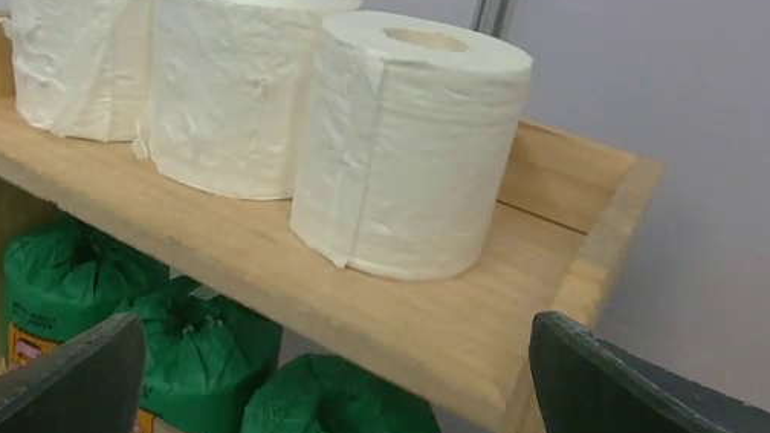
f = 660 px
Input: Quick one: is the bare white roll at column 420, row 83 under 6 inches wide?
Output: Yep.
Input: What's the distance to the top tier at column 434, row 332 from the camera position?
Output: Approximately 10.9 inches.
